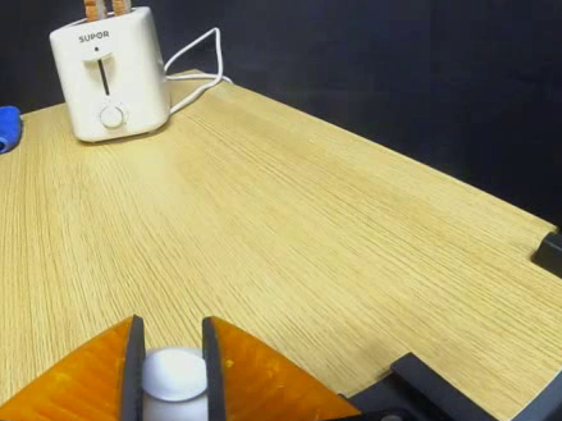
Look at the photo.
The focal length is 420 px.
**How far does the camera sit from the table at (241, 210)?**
32.8 centimetres

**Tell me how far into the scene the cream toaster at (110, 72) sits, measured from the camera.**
45.4 centimetres

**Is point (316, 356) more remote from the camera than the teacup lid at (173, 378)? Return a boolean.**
true

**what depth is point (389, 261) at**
25.8 centimetres

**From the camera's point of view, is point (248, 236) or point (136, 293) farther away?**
point (248, 236)

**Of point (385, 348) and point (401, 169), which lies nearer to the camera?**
point (385, 348)

